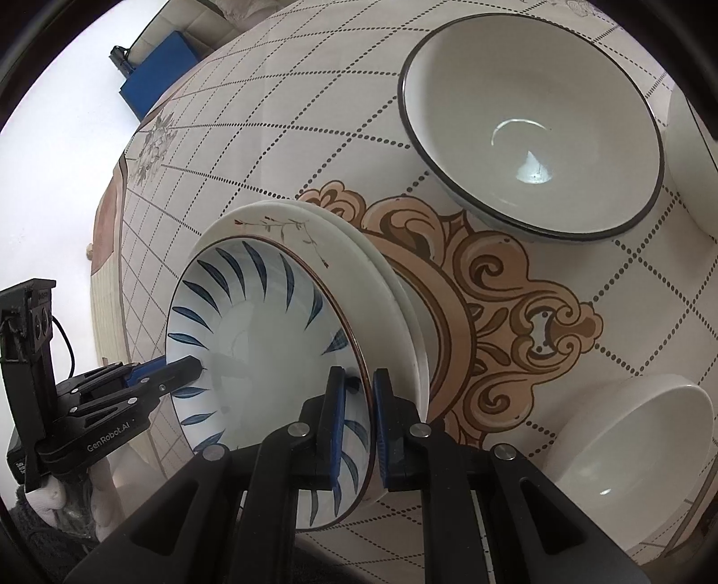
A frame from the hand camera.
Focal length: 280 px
In camera coordinates, the surface at (148, 315) has a depth of 30.3 centimeters.
Depth-wise, of the surface at (179, 227) and the surface at (556, 319), the nearer is the surface at (556, 319).
The range from the camera to the surface at (586, 395) is 10.9 centimeters.
